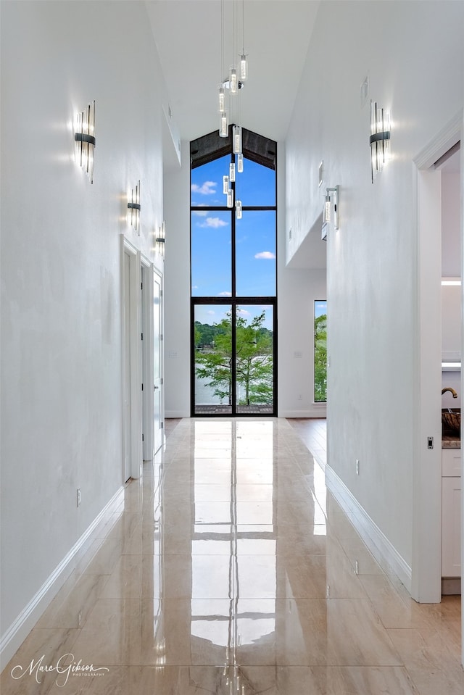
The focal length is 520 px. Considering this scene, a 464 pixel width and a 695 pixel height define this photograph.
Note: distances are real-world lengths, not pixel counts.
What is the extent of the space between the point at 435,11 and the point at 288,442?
19.3 ft

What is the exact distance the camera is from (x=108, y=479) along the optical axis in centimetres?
424

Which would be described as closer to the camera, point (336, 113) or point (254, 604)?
point (254, 604)

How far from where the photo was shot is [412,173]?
2.92 meters

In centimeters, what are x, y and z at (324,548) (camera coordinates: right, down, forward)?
(63, 136, 355)

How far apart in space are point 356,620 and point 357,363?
209cm

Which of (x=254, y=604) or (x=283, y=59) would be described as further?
(x=283, y=59)

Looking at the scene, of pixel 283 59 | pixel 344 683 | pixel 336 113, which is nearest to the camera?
pixel 344 683

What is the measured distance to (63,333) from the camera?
3.10 metres

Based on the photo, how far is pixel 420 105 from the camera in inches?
109

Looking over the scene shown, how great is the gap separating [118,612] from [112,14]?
451 centimetres

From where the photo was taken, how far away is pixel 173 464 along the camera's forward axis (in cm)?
608

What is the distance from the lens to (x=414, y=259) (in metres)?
2.88

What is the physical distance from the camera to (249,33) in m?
6.83

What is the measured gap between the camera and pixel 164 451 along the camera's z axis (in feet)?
22.5

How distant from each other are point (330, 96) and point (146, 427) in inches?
164

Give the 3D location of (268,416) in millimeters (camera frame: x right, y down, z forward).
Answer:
(729, 1371, 10445)

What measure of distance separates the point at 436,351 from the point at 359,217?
174cm

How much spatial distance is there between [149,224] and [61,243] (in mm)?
3416

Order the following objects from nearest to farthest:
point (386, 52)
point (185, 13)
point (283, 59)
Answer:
point (386, 52), point (185, 13), point (283, 59)

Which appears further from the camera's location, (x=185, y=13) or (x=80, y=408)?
(x=185, y=13)

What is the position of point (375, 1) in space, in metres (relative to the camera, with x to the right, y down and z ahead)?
(1.00, -2.39, 3.63)

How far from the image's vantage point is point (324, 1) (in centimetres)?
581
